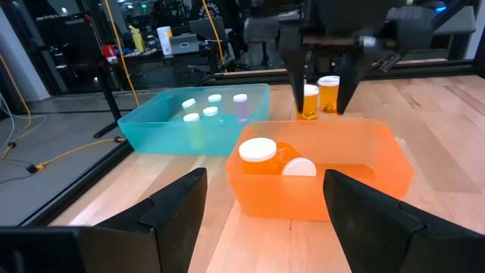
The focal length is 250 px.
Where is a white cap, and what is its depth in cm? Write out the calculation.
Location: (256, 148)
Edge pixels: (239, 149), (276, 149)
Size in the image = 276 - 239 = 37 px
Real size ≈ 4.6 cm
Depth = focal length × real size / size in the image = 250 × 4.6 / 37 = 31.1 cm
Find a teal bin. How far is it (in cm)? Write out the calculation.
Location: (157, 132)
Edge pixels: (119, 125), (267, 118)
Size in the image = √((267 - 119)² + (125 - 118)²) = 148 px
Real size ≈ 27.6 cm
Depth = focal length × real size / size in the image = 250 × 27.6 / 148 = 46.6 cm
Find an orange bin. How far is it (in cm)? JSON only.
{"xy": [351, 146], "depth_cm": 33.9}
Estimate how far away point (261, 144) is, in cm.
30.7
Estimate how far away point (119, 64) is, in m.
2.198
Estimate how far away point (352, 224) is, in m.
0.082
